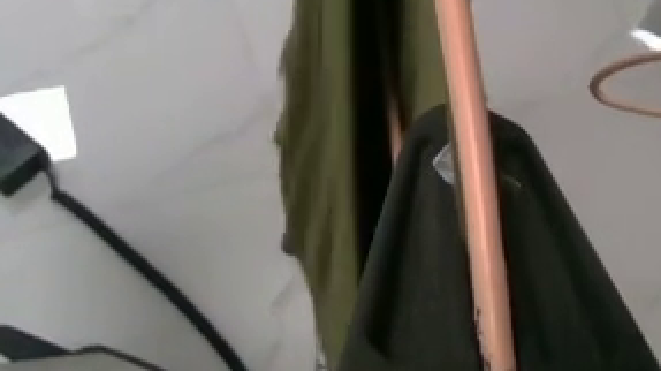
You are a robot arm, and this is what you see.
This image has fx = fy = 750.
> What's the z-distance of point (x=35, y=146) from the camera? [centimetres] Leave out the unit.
129.4
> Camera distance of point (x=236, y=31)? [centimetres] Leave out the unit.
150.3
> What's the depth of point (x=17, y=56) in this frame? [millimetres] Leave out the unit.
1443
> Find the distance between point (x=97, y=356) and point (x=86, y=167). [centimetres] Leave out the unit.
48.0
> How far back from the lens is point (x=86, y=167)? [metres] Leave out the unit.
1.331
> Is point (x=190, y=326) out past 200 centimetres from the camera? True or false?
False.
